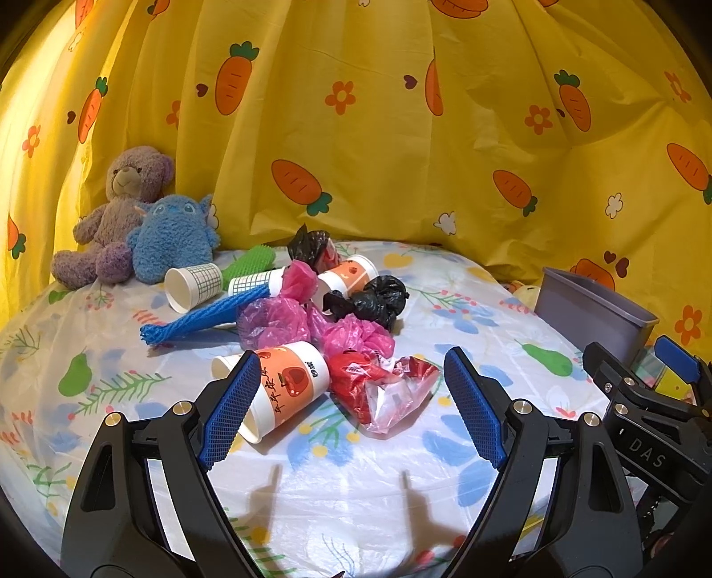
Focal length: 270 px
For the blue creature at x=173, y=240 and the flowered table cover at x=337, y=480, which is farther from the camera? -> the blue creature
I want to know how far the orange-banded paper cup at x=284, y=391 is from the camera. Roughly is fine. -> 18 centimeters
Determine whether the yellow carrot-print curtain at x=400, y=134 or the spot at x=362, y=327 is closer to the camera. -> the spot at x=362, y=327
